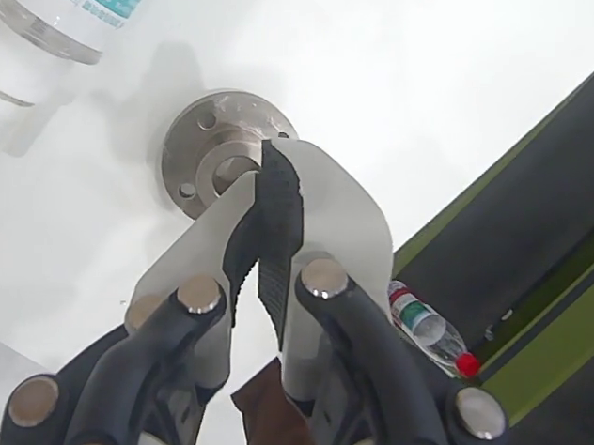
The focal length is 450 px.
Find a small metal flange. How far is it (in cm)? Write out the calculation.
Position in the image: (214, 142)
Edge pixels: (164, 185), (266, 101)
Apparent span = sqrt((266 - 164)**2 + (185 - 101)**2) = 132 px
Physical span ~ 5.2 cm
Depth = focal length * physical span / apparent span = 450 * 5.2 / 132 = 17.7 cm
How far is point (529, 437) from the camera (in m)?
0.594
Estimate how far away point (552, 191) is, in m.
0.860
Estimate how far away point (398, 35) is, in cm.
18.1
